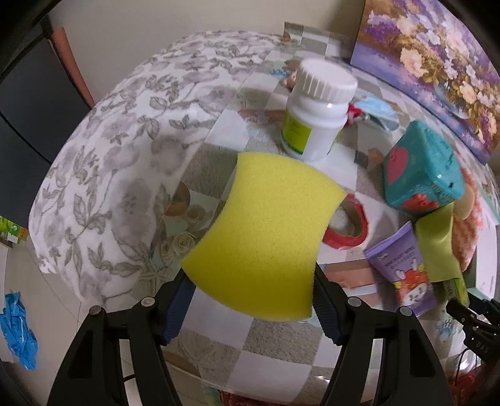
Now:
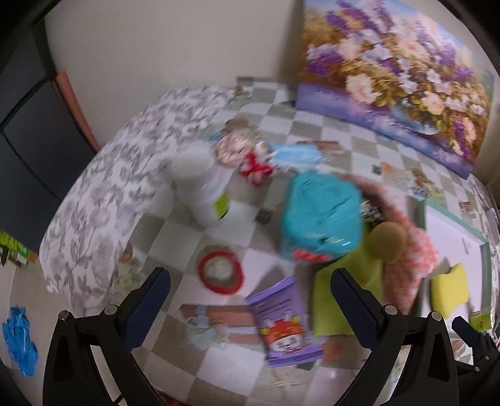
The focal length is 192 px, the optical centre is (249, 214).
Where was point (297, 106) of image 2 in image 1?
[351, 63]
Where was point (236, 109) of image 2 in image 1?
[290, 52]
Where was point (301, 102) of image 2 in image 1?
[356, 60]
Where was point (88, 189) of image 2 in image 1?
[99, 127]
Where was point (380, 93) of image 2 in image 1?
[428, 71]
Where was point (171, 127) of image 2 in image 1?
[214, 59]
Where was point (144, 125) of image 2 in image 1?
[173, 58]
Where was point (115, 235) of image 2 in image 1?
[153, 176]
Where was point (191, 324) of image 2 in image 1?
hidden
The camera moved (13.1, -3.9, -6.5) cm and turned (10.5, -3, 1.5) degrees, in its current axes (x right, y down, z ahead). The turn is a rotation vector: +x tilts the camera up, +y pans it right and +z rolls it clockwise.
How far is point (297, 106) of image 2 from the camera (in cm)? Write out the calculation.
Match in image 1: (351, 63)
Lens distortion: too large to triangulate
Depth by eye ≈ 40.7 cm
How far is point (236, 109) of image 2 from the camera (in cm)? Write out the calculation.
Match in image 1: (290, 52)
Lens distortion: too large to triangulate
Depth by eye ≈ 42.6 cm
